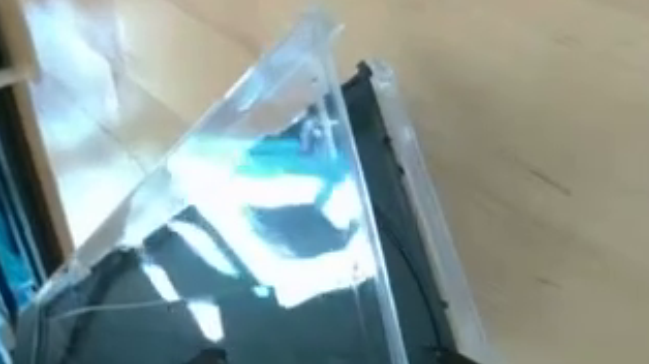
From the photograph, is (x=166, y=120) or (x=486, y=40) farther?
(x=166, y=120)

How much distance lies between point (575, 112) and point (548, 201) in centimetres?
2.1

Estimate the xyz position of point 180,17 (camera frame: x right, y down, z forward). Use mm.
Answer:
(-52, -59, 245)

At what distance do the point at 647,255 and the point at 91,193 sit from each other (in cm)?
36.1

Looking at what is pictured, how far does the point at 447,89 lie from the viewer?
0.526ft

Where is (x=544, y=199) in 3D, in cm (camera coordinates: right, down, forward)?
(4.7, 0.4, 15.0)

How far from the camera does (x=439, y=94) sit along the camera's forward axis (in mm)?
163

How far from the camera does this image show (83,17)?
316mm

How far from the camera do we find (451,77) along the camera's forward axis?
158 mm

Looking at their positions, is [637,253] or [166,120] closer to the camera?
[637,253]

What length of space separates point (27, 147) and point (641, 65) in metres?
0.479

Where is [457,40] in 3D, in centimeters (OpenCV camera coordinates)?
(2.8, -3.0, 15.3)

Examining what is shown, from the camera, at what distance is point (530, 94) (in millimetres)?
144

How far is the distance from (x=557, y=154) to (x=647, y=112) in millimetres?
21

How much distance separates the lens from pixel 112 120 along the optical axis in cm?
34.0

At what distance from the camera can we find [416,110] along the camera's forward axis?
171 millimetres

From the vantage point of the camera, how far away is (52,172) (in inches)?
18.97

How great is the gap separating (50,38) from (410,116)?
26.6 cm

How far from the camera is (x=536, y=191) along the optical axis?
15.1 centimetres

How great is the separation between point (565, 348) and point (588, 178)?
0.045m
